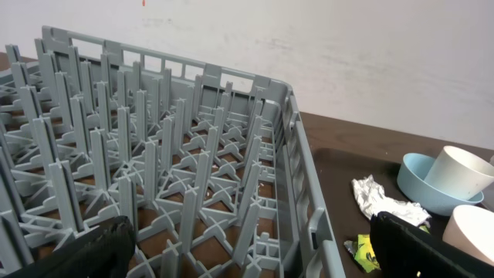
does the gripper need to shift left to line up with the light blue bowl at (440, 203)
no
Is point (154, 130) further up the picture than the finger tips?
yes
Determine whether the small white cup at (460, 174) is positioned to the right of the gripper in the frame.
yes
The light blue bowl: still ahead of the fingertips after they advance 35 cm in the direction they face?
no
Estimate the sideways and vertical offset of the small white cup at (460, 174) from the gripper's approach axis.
right by 31.0 cm and down by 13.4 cm
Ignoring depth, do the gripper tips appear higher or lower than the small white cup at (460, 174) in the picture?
lower
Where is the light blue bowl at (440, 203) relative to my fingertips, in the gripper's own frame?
right by 28.8 cm, down by 17.8 cm and forward by 22.2 cm
